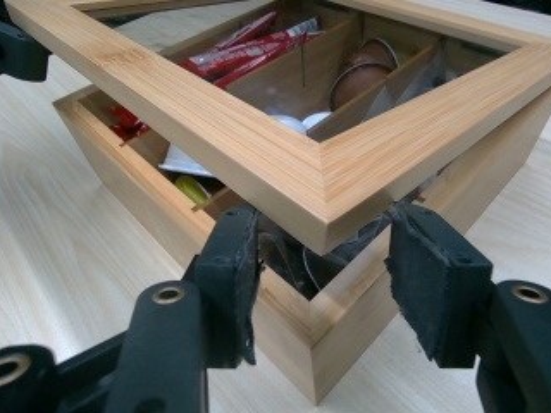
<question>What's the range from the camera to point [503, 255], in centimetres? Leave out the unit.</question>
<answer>21.8</answer>
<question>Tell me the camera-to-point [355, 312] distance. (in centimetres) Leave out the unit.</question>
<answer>13.7</answer>
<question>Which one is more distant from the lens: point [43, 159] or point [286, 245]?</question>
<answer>point [43, 159]</answer>
